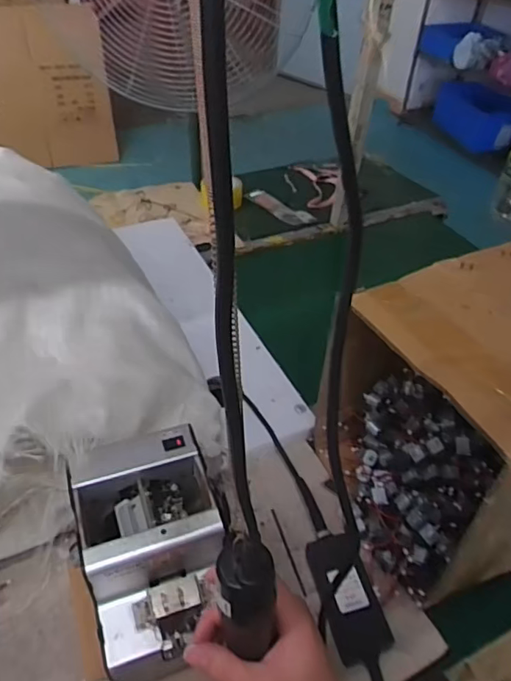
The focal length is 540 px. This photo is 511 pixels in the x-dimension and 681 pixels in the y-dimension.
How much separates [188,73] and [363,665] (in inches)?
56.74

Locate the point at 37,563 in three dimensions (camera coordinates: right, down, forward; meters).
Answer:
(-0.240, 0.245, 0.590)

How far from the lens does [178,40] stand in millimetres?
1411

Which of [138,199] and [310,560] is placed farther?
[138,199]

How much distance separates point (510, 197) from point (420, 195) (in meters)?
0.659

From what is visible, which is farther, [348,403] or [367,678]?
[348,403]

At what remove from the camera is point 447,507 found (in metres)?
0.589

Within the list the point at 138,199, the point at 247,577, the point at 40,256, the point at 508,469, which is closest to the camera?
the point at 247,577

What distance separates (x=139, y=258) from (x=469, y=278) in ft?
2.002

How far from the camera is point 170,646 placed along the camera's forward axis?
1.568 feet

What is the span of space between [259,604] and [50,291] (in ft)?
1.462

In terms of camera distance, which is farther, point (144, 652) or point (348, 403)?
point (348, 403)

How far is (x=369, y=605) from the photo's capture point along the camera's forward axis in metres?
0.549

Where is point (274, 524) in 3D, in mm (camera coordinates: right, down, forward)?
(23, 220, 644)

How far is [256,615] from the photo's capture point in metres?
0.360

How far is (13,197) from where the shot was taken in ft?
2.274

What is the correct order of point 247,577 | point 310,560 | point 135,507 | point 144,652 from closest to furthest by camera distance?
point 247,577, point 144,652, point 135,507, point 310,560

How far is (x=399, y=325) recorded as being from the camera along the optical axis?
1.666 ft

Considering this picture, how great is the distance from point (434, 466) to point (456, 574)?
0.112m

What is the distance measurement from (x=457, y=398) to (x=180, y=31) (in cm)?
132.5

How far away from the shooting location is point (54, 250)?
2.191 feet

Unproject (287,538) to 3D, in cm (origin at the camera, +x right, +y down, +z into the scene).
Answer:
(3.8, 23.5, 64.0)

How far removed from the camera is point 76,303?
0.648 m
